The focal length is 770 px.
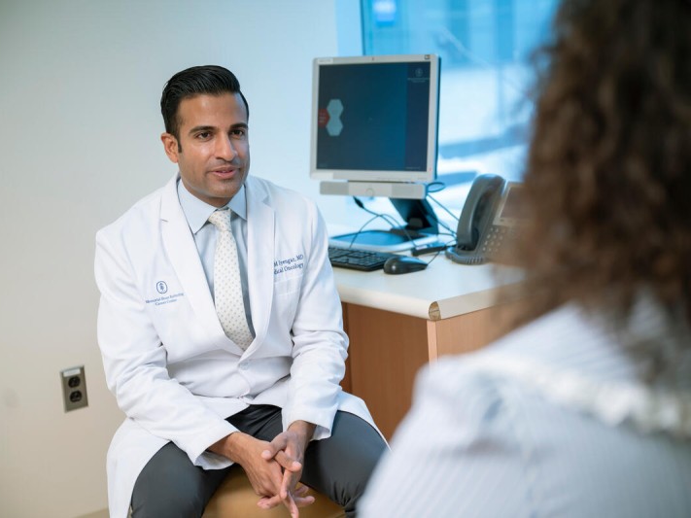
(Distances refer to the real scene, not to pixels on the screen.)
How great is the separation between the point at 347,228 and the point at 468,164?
1.65ft

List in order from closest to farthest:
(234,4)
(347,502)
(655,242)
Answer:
(655,242)
(347,502)
(234,4)

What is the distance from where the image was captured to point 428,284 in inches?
72.1

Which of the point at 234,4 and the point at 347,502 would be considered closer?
the point at 347,502

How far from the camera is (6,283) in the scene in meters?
2.18

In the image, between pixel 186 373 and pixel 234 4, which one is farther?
pixel 234 4

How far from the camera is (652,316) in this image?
0.52m

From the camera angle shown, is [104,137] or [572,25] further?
[104,137]

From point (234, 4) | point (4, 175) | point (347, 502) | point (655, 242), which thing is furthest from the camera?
point (234, 4)

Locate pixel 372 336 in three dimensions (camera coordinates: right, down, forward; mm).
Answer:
(91, 260, 2564)

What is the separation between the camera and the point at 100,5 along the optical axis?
226 cm

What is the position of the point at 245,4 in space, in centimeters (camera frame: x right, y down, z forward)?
(-34, -86, 260)

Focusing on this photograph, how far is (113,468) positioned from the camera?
157cm

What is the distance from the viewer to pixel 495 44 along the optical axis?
8.28 feet

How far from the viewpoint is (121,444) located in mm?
1588

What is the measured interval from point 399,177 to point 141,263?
35.4 inches

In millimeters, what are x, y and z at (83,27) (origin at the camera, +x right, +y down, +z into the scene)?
(-763, -673, 2232)

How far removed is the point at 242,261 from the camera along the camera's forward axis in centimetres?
177

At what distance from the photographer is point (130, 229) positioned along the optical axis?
5.58 feet

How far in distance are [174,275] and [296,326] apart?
0.99 ft

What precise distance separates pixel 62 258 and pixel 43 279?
0.08 metres

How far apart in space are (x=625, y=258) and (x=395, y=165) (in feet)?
5.94

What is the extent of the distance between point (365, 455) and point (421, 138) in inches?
40.9
